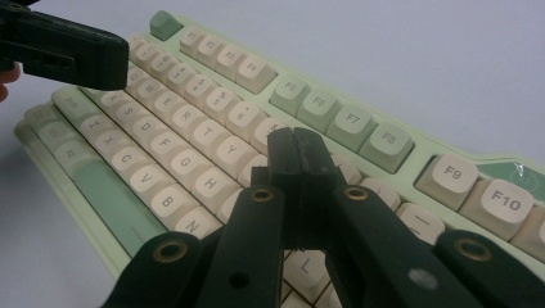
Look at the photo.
Which sits closer to the camera, the point at (316, 139) or the point at (265, 137), in this frame?
=> The point at (316, 139).
Give me the depth of the point at (178, 226). [centimetres]
=> 12.1 centimeters.
please estimate depth for the point at (230, 243)
[centimetres]
=> 5.4 centimeters.
How big is the depth gap between the point at (471, 128) and the point at (289, 200) (centimetres)?
=> 9.0 centimeters.
Where along the depth axis is the point at (328, 58), counting from the camera (centimetres)?
=> 21.7 centimeters.
Could you tell me how far apart the point at (316, 139) and the point at (265, 137) really are (centimetres)?
=> 5.6 centimeters.
